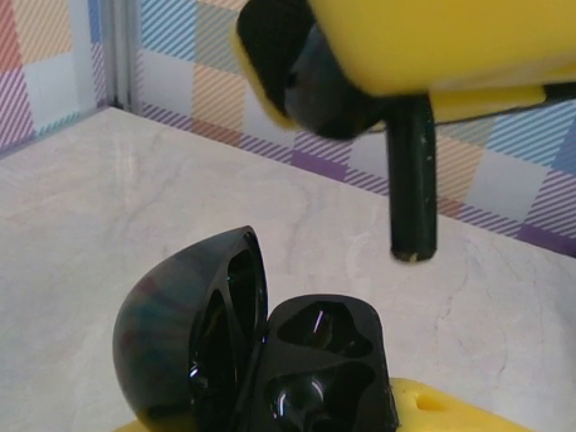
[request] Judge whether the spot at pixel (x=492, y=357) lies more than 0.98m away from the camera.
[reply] No.
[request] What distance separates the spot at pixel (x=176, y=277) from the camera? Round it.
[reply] 7cm.
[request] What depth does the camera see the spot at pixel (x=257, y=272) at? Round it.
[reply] 9cm.
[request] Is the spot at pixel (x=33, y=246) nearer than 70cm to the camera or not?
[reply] Yes.
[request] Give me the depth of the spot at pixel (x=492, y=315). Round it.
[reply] 49cm.
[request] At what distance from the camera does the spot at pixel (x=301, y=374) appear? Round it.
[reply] 7cm.
